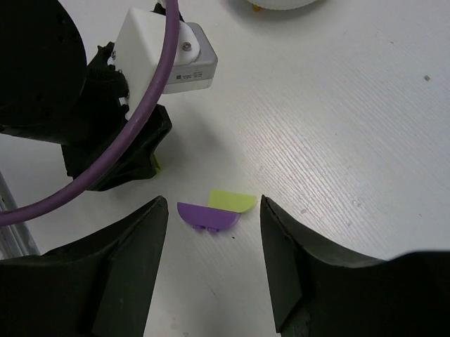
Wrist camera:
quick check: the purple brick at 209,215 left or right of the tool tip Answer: Left.
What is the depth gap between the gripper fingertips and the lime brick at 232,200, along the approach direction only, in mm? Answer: 72mm.
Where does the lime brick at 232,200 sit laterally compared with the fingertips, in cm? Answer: Right by 1.3cm.
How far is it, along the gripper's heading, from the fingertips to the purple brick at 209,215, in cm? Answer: 6.0cm.
